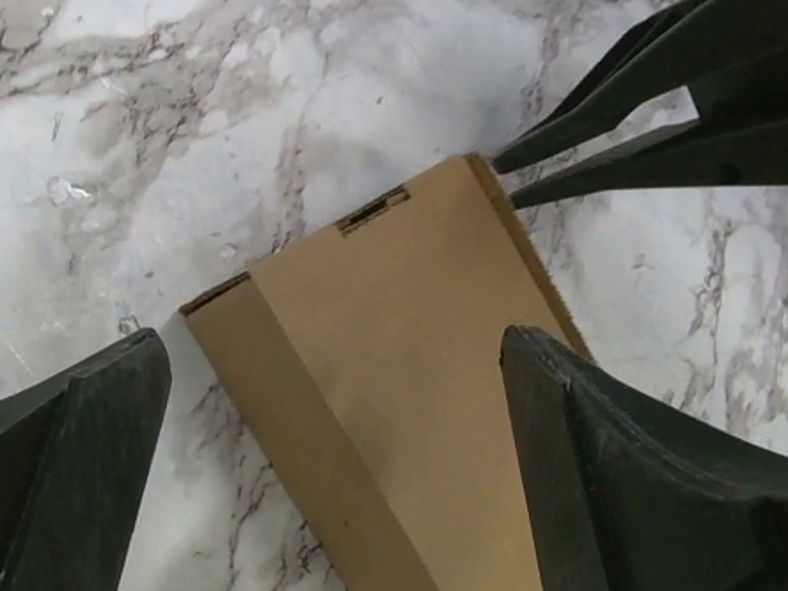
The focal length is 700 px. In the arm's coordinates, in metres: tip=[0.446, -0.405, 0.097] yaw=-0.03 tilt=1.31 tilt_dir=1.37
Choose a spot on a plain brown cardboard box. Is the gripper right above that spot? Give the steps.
Plain brown cardboard box: at (352, 348)
Going straight down, the gripper lands at: (201, 400)
Error right in the image ≈ 0.021 m
Error up in the image ≈ 0.008 m
Image right, in the arm's axes = (cos(yaw), sin(yaw)) = (cos(-0.03), sin(-0.03)) = (1.000, -0.030)
Image up, in the arm's axes = (-sin(yaw), cos(yaw)) = (0.030, 1.000)
Move = error right · image right + error up · image up = 0.021 · (1.000, -0.030) + 0.008 · (0.030, 1.000) = (0.021, 0.007) m
Goal = tip + move = (0.446, -0.405) + (0.021, 0.007) = (0.467, -0.398) m
Length of the move = √(0.021² + 0.007²) = 0.022 m
Lined up (within 0.02 m)? 0.022 ≥ 0.02, so no
